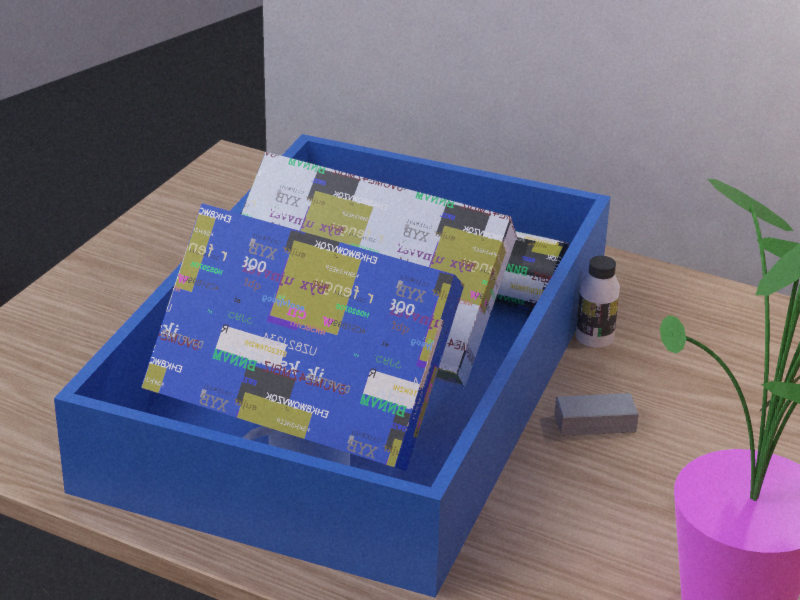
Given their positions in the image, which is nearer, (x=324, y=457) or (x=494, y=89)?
(x=324, y=457)

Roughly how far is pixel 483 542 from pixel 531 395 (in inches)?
8.36

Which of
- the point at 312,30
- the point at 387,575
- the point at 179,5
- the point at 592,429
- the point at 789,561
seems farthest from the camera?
the point at 179,5

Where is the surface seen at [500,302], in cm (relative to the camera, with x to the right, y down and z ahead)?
(11.9, 0.3, 196.2)

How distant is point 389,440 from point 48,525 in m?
0.371

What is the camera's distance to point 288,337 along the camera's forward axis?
1605 millimetres

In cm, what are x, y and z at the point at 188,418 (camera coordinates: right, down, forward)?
(-22.8, 12.7, 178.9)

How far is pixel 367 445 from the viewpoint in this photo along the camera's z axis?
157.2 centimetres

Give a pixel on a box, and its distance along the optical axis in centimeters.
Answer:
[304, 335], 160.2 centimeters

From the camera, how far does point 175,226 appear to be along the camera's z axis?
2128 millimetres

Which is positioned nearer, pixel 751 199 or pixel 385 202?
pixel 751 199

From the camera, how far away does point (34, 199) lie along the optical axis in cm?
378.2

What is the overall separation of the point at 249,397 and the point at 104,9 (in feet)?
9.543

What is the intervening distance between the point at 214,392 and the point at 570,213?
22.60 inches

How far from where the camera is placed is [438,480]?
60.20 inches

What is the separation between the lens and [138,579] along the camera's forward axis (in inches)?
108.31

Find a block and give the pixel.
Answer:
[596,414]

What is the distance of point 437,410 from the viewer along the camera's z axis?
1811mm

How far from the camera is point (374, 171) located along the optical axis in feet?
6.769
